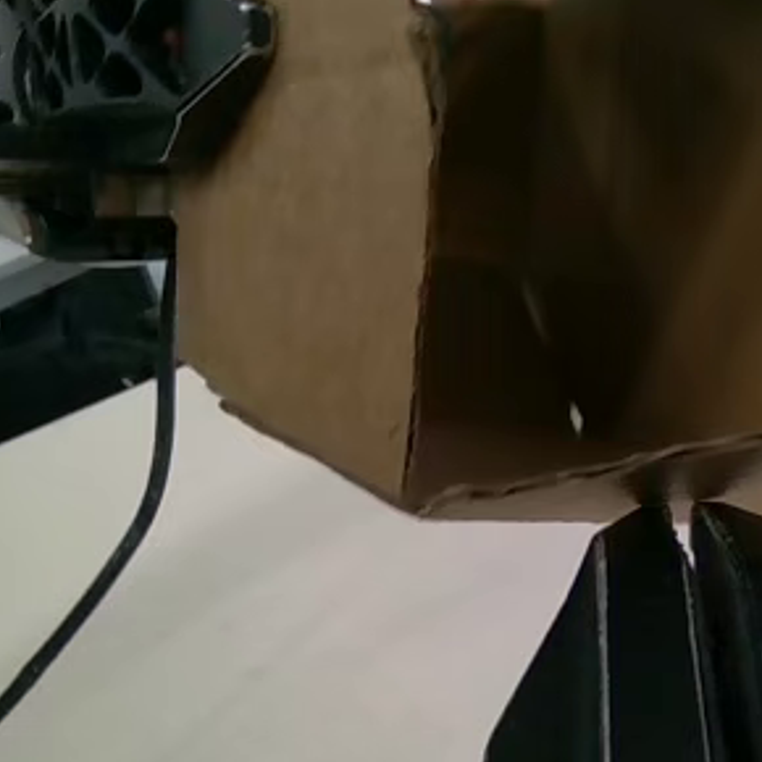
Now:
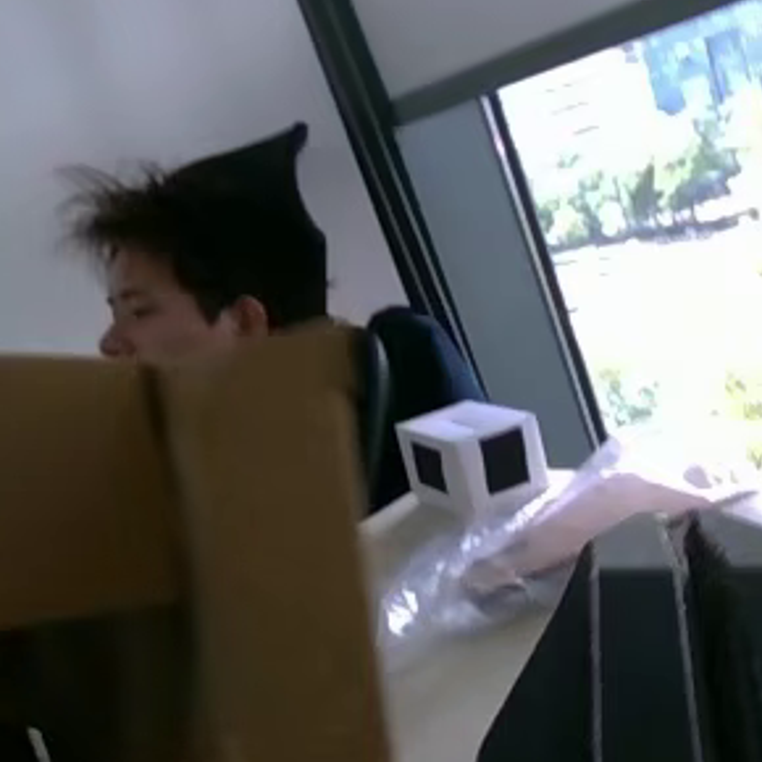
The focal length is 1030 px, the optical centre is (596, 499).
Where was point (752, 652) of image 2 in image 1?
on the gripper
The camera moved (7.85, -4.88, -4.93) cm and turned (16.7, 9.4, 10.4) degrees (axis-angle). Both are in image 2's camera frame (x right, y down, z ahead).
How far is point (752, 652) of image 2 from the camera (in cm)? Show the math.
Same point in image 1: it moves with the camera, so can't triangulate
Depth by eye: about 7.0 cm
